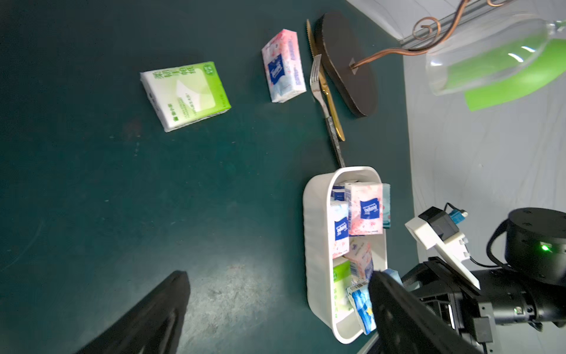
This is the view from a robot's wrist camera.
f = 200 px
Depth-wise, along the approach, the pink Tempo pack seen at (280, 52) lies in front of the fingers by 24 cm.
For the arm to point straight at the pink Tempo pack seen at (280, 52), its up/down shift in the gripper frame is 10 cm up.
